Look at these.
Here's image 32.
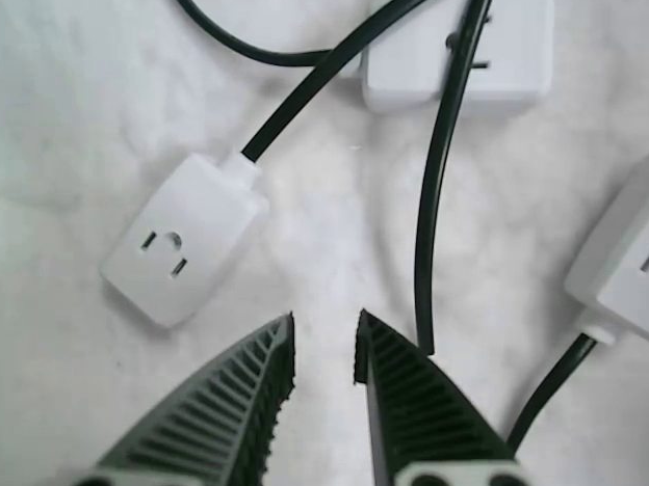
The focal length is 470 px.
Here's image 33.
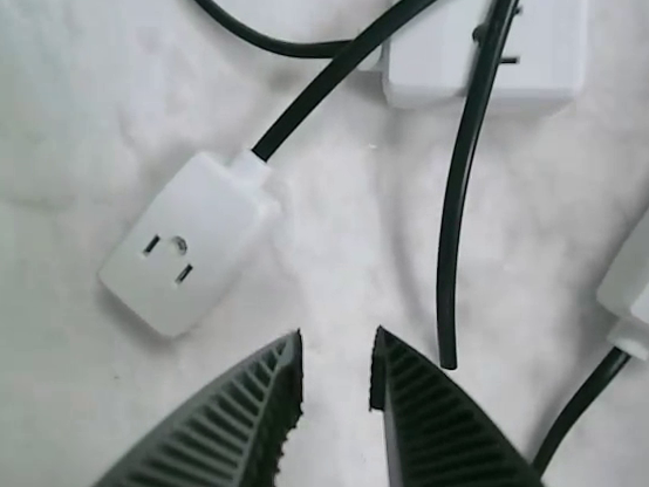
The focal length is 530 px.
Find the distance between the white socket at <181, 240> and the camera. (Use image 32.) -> Approximately 122 millimeters.
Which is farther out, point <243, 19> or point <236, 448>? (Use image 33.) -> Point <243, 19>.
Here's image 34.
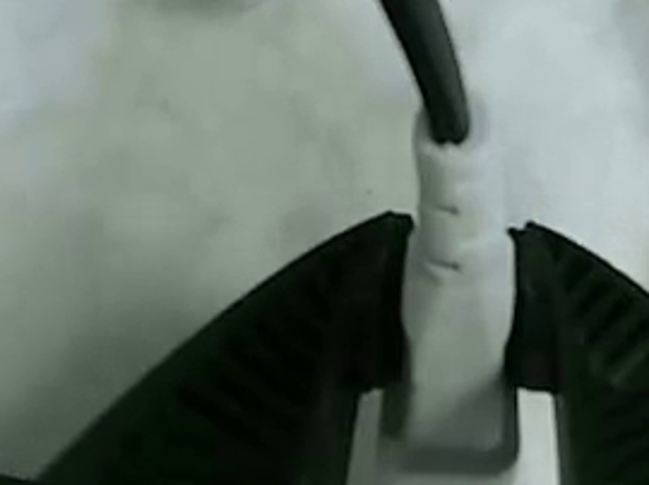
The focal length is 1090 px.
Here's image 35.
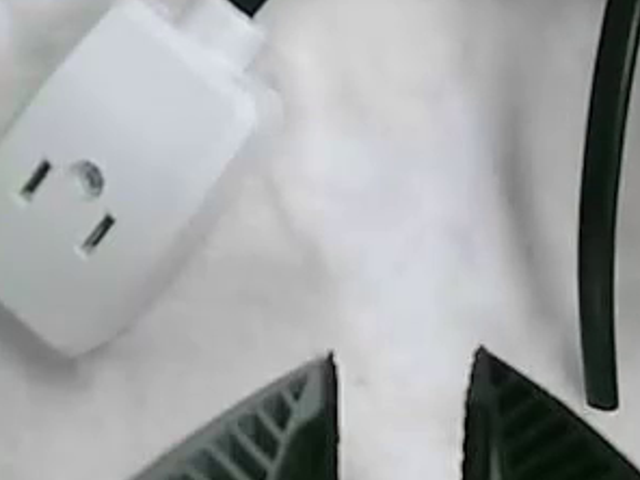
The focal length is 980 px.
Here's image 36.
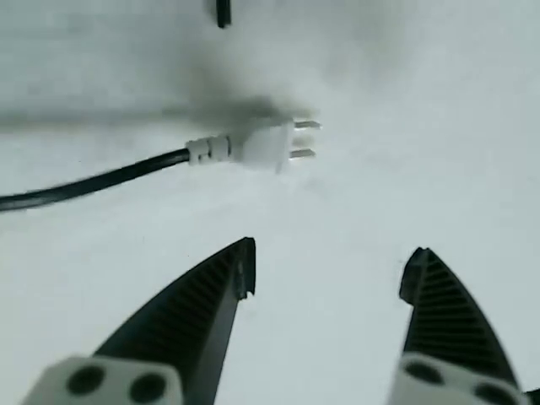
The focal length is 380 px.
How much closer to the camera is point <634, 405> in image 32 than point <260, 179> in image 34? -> 35 millimeters.
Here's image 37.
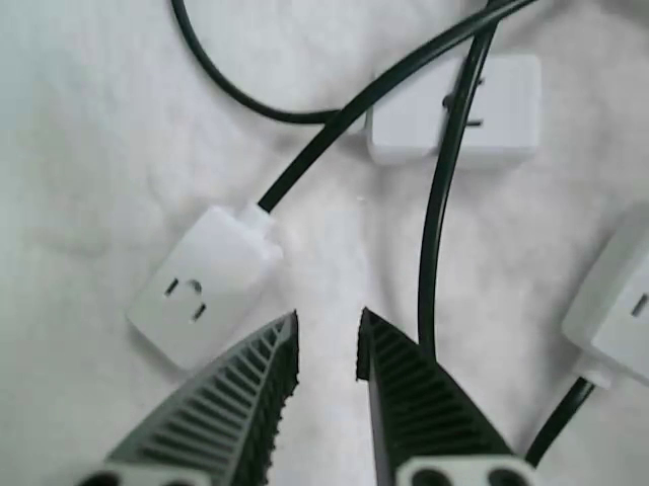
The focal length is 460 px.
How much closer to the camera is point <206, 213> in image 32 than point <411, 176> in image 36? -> 85 millimeters.
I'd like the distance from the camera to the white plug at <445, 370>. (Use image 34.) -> Approximately 121 millimeters.
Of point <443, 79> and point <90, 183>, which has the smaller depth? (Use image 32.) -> Point <443, 79>.
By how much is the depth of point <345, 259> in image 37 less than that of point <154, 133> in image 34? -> 35 millimeters.
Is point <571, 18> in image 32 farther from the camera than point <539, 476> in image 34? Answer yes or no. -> No.
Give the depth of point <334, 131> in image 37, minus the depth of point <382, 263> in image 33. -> -20 millimeters.
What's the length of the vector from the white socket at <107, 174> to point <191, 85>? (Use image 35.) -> Approximately 16 millimeters.
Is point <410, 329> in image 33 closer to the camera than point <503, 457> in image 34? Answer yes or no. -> No.
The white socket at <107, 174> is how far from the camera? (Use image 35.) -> Approximately 126 millimeters.
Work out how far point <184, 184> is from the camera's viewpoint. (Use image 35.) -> Approximately 125 millimeters.
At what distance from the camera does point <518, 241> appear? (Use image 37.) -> Approximately 136 millimeters.
